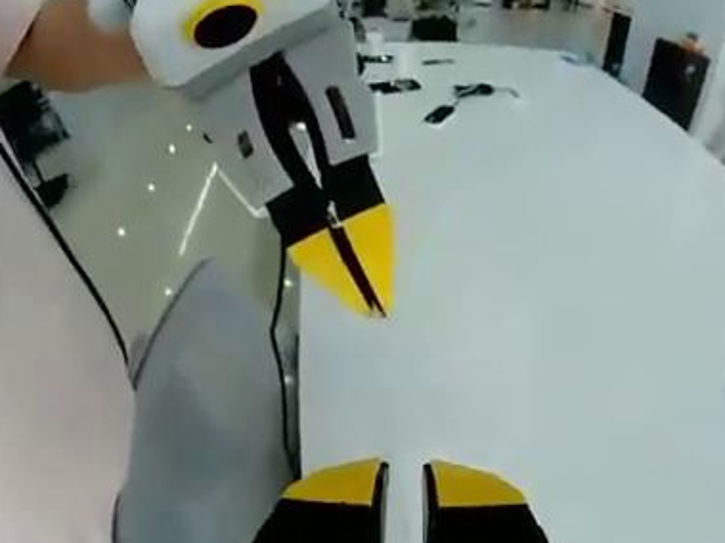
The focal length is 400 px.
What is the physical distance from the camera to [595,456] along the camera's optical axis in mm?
363

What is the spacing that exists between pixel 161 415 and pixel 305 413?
0.553ft

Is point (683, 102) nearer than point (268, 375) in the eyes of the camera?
No

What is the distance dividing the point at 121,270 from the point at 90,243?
506 mm

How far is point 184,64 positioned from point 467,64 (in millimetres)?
1429

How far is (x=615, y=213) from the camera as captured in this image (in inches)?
25.96

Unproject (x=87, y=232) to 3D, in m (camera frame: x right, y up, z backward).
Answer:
(-2.036, 0.277, -2.464)

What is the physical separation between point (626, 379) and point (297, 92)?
497mm

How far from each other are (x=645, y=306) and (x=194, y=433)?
615 millimetres

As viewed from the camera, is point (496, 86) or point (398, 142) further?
point (496, 86)

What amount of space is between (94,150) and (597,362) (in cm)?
454.7

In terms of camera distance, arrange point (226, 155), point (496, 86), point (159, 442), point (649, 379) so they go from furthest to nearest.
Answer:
point (496, 86)
point (649, 379)
point (159, 442)
point (226, 155)

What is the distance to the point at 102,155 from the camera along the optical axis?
3287mm

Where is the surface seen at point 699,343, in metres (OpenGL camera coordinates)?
(0.497, -0.111, -0.441)

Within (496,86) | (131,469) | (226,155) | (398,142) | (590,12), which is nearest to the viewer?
(226,155)

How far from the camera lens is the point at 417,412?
428mm

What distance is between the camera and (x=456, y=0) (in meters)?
5.108

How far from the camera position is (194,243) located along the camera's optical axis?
7.561 ft

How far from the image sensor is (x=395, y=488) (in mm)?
369

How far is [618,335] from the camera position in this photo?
1.548 ft

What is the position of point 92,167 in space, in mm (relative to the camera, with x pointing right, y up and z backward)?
(-2614, 975, -3162)

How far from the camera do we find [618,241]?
0.602 meters

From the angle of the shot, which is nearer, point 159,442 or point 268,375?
point 159,442
